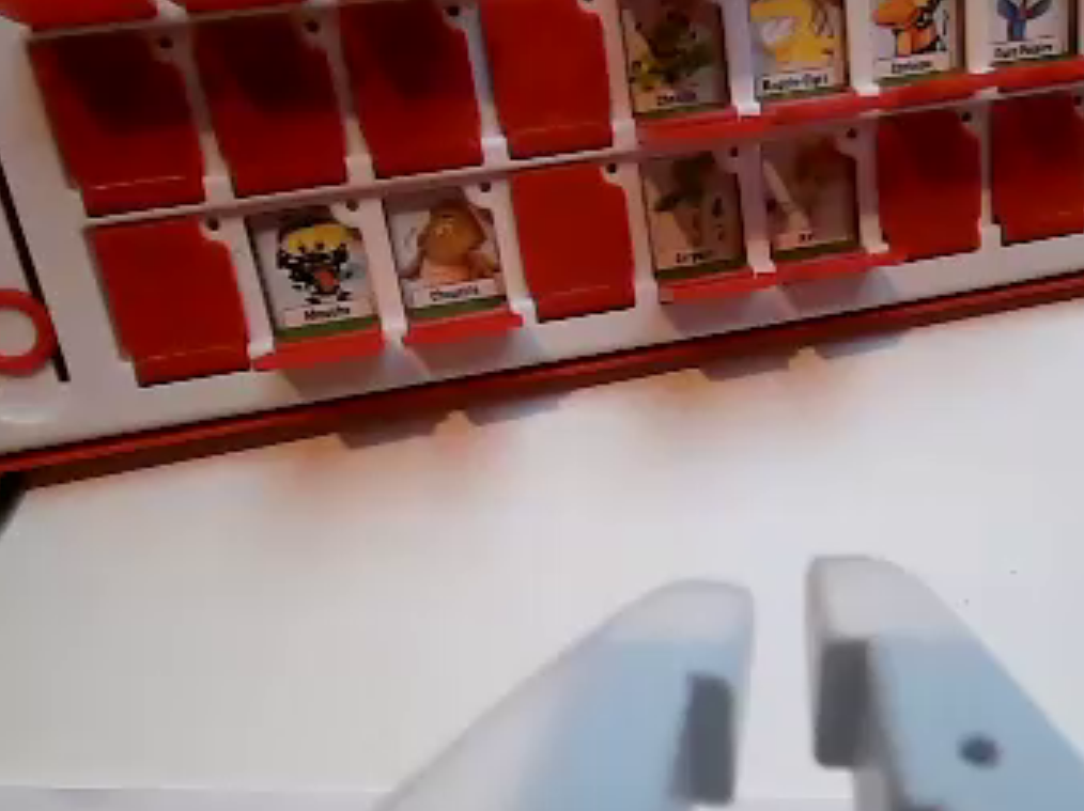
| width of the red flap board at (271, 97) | 2.7 cm. |
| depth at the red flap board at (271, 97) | 24.8 cm. |
